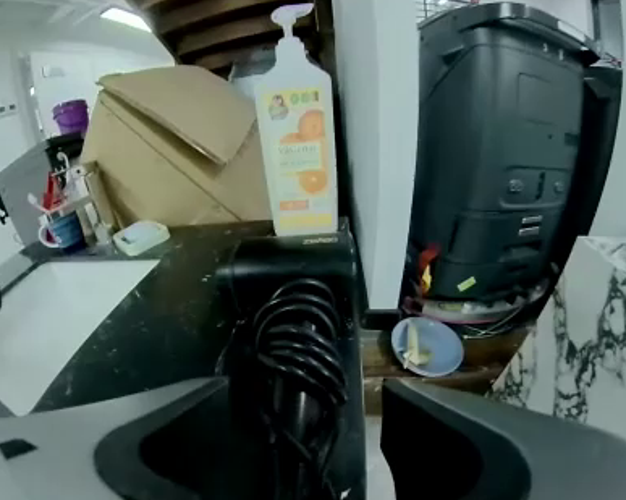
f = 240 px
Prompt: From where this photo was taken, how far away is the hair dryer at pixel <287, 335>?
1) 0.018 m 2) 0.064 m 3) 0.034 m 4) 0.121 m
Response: 4) 0.121 m

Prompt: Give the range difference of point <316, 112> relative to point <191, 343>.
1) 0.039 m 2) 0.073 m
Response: 2) 0.073 m

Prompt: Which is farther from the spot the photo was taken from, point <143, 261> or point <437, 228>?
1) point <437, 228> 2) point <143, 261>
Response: 1) point <437, 228>

